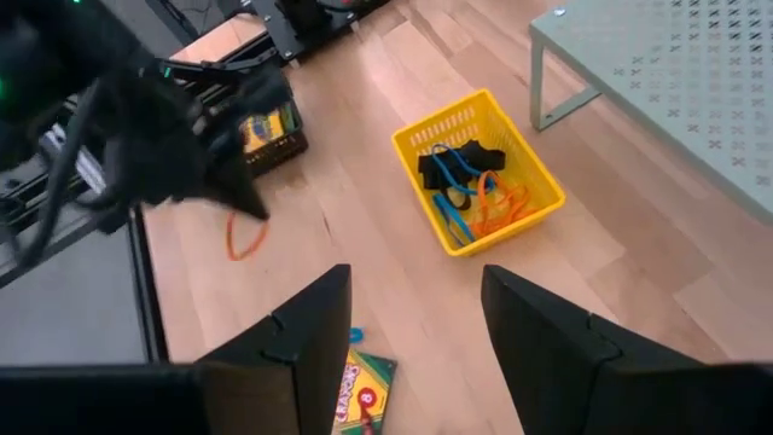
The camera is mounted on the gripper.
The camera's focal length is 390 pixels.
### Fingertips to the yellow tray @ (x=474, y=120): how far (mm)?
353 millimeters.

